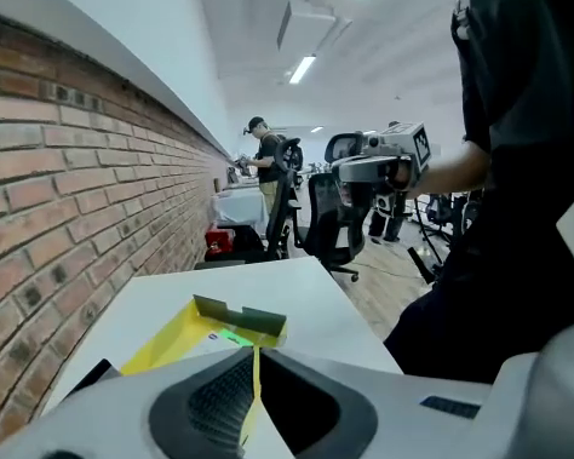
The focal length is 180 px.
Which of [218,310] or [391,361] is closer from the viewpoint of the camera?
[391,361]

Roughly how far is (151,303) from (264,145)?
2.026m

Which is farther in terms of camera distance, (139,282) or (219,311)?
(139,282)

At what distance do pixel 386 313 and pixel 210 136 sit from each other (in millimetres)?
2324

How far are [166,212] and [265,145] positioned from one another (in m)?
1.536

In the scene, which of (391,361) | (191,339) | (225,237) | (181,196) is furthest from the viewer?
(225,237)

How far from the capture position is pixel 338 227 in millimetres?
1286

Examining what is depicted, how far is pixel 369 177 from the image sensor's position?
0.266 metres

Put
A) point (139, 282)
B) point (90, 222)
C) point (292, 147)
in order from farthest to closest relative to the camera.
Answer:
point (292, 147), point (139, 282), point (90, 222)

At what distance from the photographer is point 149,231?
0.614m

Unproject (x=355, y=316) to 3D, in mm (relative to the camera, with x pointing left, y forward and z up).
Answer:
(-140, 332, -168)

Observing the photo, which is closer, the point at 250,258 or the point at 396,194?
the point at 396,194

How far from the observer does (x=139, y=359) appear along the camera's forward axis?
17.8 centimetres

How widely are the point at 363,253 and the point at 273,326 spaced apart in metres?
2.295

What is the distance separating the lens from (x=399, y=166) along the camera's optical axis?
0.281 metres

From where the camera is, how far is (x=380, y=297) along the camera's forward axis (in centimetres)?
150.9

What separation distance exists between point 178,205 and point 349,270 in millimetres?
1567

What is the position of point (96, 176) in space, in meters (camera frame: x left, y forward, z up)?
(0.511, 0.342, 0.173)

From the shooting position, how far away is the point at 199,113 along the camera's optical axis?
3.731 feet

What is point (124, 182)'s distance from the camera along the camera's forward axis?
1.562ft

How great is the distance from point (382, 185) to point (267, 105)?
4.718 meters

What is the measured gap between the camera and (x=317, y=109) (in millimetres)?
4349

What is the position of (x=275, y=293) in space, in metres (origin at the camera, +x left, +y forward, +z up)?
(0.025, 0.408, -0.149)
